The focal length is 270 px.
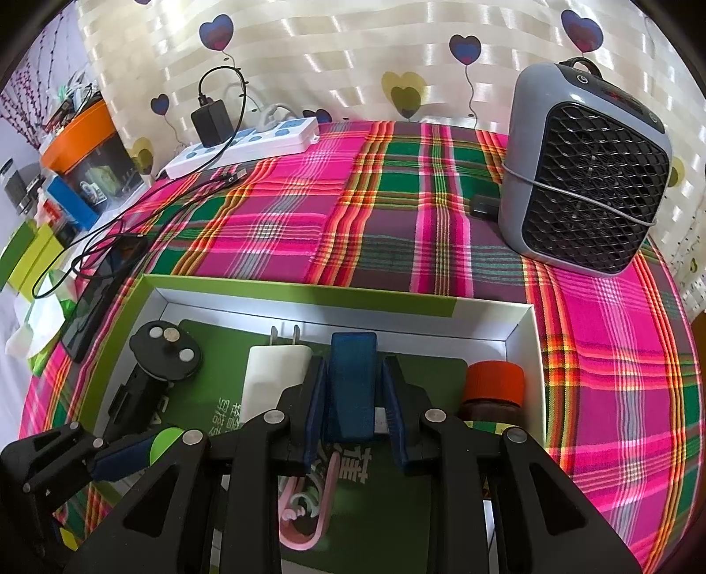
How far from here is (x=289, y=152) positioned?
294 millimetres

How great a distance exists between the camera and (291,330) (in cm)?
14.8

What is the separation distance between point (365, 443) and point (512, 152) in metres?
0.171

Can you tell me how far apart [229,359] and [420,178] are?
0.216 m

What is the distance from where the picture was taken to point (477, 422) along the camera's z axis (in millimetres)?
86

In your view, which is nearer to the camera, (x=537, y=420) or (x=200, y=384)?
(x=537, y=420)

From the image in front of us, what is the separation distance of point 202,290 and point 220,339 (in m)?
0.032

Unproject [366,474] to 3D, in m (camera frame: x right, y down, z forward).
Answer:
(0.007, 0.080, 0.102)

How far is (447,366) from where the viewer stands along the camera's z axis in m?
0.126

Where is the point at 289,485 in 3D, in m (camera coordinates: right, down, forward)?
(-0.025, 0.077, 0.088)

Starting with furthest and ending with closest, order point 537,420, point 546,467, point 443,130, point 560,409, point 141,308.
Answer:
point 443,130 > point 141,308 > point 560,409 > point 537,420 > point 546,467

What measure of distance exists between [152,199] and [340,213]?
0.330 metres

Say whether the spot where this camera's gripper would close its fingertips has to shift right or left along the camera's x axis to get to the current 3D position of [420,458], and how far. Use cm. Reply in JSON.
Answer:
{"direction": "right", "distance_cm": 1.8}

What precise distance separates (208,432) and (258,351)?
0.191 ft

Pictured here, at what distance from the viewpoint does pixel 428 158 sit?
0.831ft

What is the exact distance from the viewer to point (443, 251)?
17.2 centimetres

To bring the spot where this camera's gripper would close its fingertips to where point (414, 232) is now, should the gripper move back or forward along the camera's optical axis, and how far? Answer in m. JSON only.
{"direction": "forward", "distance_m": 0.054}

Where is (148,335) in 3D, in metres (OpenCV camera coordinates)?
(-0.123, 0.024, 0.130)

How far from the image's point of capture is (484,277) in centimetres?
15.5

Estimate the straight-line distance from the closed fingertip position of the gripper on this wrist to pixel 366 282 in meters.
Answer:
0.059

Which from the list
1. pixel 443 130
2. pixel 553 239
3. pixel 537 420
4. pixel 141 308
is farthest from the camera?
pixel 443 130

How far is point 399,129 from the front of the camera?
0.309 m

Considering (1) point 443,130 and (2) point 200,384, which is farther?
(1) point 443,130

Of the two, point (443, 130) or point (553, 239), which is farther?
point (443, 130)

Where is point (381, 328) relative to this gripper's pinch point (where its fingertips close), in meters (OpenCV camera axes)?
(0.014, -0.020, 0.009)

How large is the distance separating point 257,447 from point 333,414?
0.160ft

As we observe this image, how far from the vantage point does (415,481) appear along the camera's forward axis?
0.097 m
